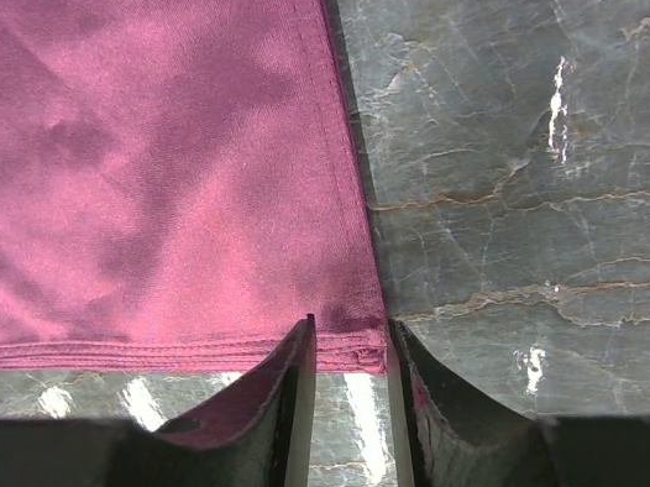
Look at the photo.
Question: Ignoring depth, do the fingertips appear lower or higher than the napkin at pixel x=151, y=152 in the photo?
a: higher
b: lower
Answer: b

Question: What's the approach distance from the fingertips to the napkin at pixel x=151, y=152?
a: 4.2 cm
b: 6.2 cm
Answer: a

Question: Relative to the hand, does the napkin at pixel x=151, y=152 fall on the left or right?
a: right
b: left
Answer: b

